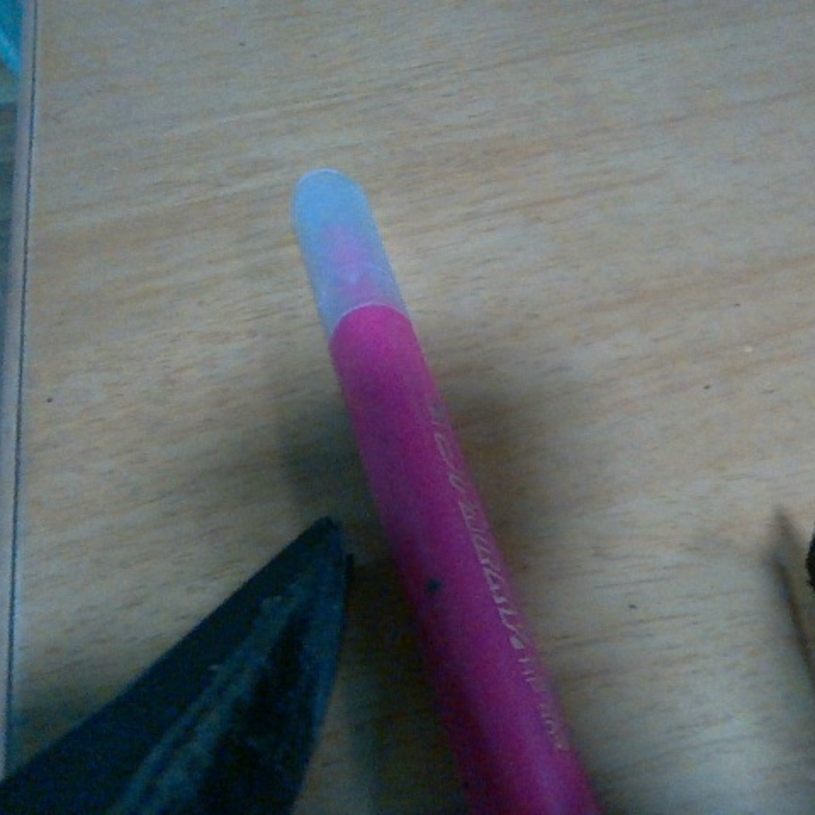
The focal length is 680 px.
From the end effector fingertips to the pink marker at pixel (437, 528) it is 2 cm.
